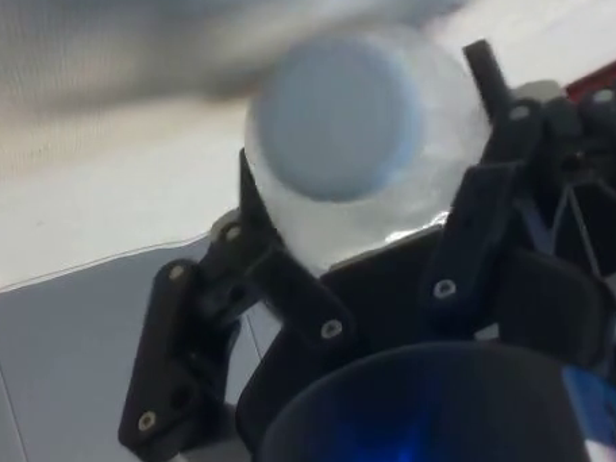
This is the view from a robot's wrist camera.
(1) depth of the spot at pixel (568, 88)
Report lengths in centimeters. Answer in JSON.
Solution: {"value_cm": 50.2}
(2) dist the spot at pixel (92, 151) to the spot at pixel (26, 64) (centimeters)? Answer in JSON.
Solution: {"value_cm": 10.1}
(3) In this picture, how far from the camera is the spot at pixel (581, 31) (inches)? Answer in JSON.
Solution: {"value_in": 13.1}
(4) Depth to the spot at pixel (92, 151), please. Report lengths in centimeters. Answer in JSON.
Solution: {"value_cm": 26.7}
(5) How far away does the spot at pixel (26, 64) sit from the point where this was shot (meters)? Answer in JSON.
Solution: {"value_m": 0.167}
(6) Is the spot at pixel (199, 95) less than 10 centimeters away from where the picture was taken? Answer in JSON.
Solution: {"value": false}
